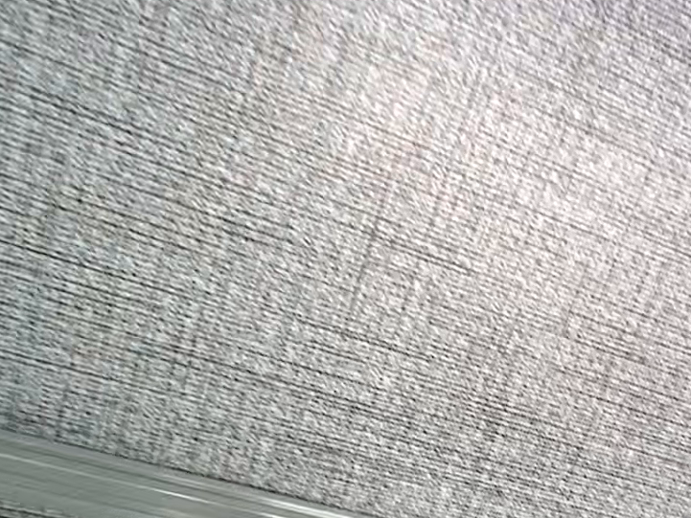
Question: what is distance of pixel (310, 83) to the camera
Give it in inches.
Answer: ~17.4 inches

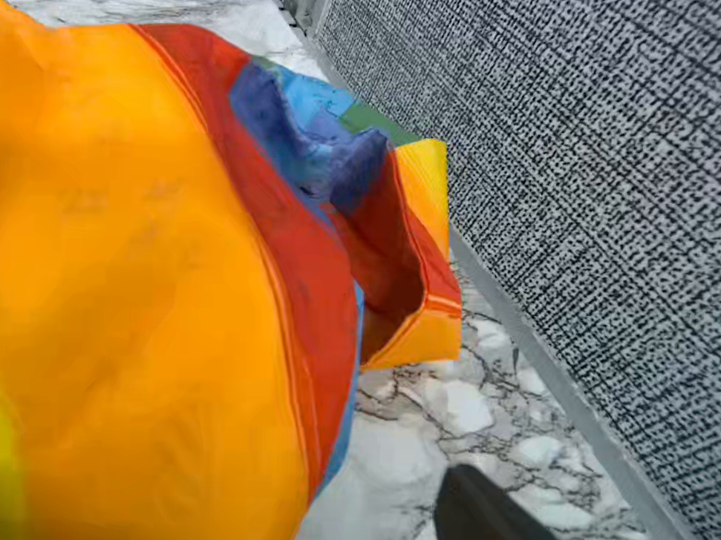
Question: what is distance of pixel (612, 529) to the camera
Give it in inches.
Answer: ~9.3 inches

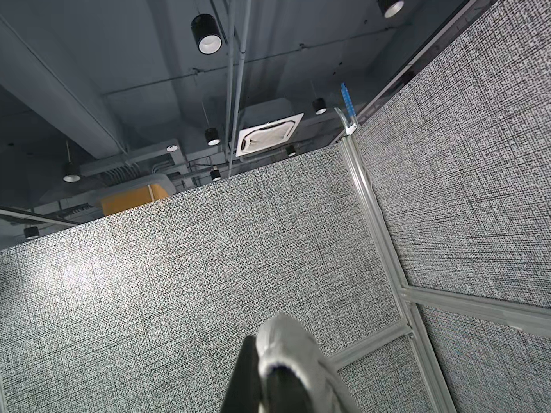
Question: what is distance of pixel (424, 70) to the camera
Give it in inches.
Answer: ~21.3 inches

